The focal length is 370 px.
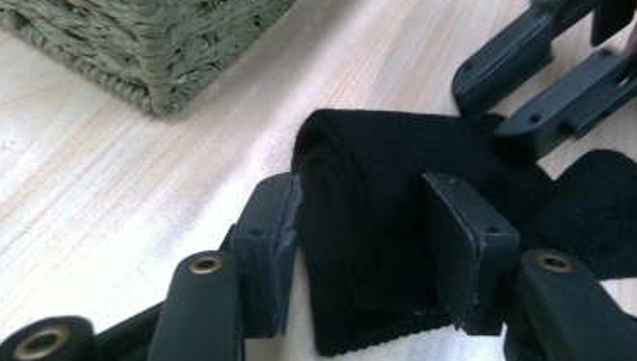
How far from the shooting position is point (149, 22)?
0.306ft

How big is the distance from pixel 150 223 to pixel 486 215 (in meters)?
0.093

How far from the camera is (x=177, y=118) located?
5.18 inches

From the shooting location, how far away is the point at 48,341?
5.4 centimetres

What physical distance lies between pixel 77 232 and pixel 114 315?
27 millimetres

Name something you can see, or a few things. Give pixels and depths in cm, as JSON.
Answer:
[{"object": "sock", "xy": [372, 171], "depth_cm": 9.3}]

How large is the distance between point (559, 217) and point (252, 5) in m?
0.122

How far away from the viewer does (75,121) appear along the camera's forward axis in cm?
12.2

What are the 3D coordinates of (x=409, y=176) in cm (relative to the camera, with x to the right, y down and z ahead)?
(2.3, -0.1, 9.5)

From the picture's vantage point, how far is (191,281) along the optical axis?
6.4 centimetres

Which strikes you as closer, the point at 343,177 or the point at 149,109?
the point at 343,177

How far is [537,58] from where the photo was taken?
0.130 m

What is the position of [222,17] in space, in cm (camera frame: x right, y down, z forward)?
(-3.2, -5.5, 12.3)

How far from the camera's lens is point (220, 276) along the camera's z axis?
0.065 m

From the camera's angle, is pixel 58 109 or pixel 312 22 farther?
pixel 312 22

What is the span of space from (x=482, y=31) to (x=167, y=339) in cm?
21.8

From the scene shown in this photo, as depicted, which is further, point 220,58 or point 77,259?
point 220,58

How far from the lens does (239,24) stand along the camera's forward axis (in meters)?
0.136
